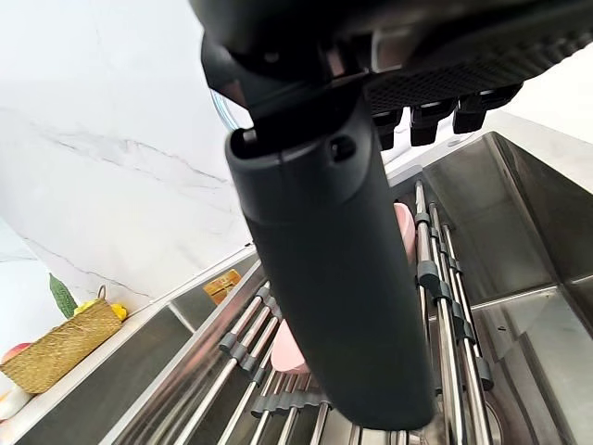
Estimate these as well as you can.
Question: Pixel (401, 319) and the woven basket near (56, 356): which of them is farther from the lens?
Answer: The woven basket near (56, 356).

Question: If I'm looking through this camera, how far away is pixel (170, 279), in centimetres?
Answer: Approximately 66.1 cm.

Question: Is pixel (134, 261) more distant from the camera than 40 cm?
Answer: Yep.

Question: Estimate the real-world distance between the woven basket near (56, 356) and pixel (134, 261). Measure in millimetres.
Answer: Approximately 224 mm.

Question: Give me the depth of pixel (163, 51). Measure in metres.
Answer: Approximately 0.469 m.

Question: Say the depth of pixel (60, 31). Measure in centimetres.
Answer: Approximately 47.5 cm.

